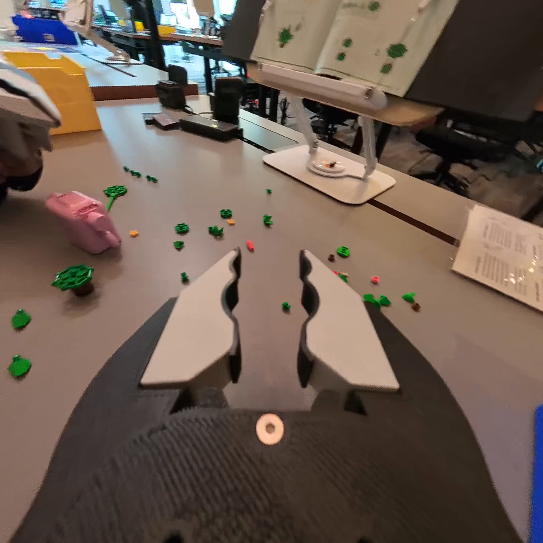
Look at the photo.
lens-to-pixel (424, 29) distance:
0.224 m
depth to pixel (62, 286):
0.187 m
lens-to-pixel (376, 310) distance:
0.088 m
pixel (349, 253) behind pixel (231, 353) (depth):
0.208 m
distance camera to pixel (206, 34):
2.258 m
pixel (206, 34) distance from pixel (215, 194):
2.986 m
